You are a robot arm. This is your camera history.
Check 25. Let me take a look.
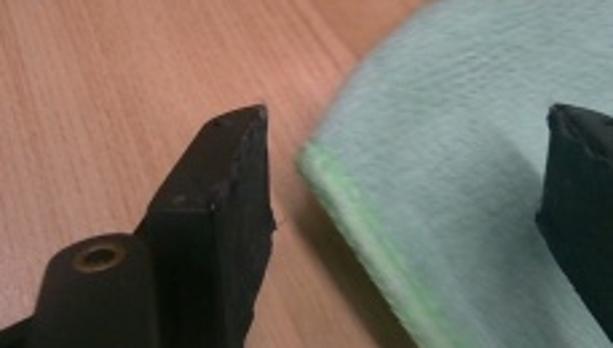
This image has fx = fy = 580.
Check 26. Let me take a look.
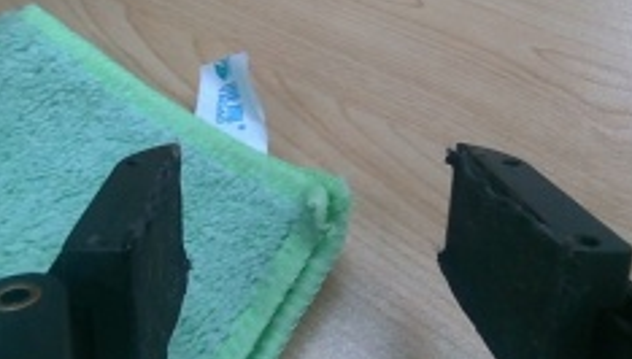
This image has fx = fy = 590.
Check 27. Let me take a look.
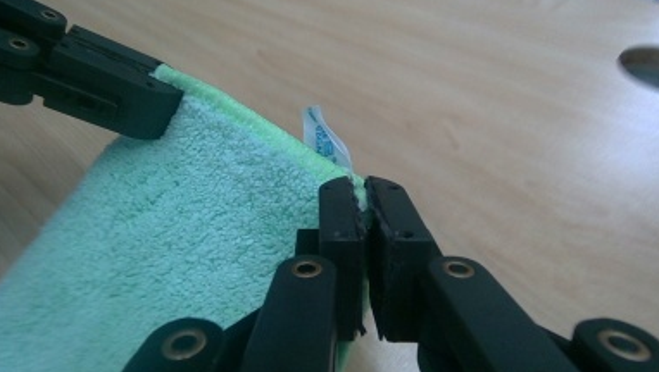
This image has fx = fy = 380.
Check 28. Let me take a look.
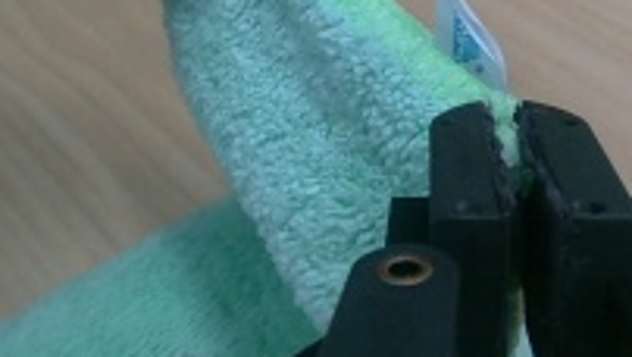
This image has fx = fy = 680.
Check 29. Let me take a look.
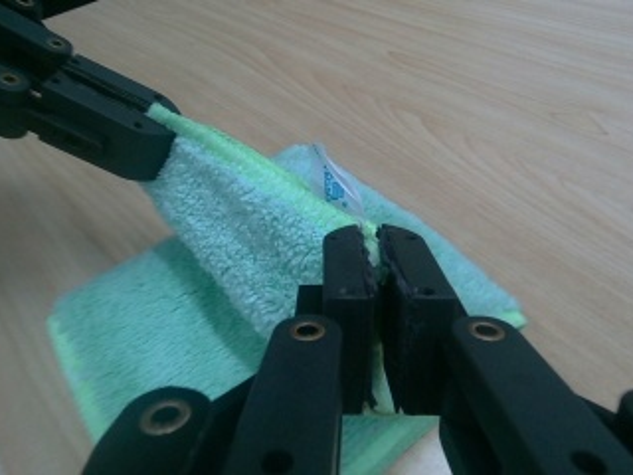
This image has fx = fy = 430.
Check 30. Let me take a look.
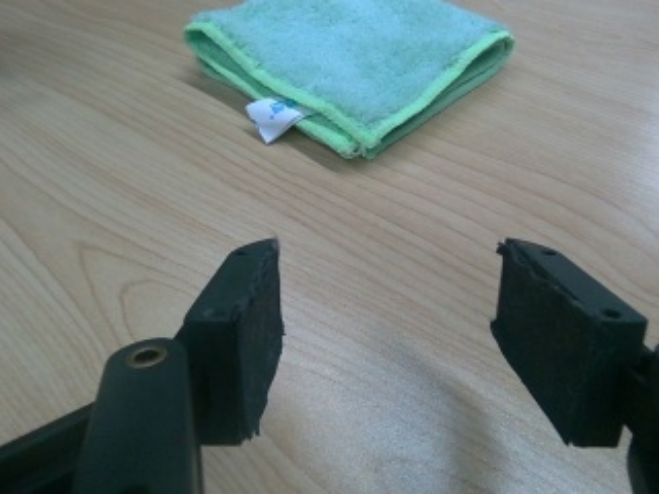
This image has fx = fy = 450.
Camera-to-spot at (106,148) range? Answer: 20.7 centimetres
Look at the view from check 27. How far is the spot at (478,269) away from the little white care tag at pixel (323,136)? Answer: 6.3 centimetres
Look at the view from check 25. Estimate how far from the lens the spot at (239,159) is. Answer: 8.0 centimetres
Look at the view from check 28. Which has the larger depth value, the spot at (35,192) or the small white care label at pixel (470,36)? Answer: the spot at (35,192)
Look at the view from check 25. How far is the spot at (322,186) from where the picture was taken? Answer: 9.9 centimetres
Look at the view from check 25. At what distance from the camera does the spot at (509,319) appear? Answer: 9.1 centimetres
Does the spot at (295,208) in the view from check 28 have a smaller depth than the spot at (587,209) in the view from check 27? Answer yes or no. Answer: yes
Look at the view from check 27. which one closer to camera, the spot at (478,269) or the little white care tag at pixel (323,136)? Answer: the spot at (478,269)
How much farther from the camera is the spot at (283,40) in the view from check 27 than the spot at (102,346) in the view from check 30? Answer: 13.5 centimetres
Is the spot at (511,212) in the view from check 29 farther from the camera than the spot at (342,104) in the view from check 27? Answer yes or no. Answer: no
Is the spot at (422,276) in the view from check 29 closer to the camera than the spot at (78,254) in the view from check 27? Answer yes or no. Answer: yes
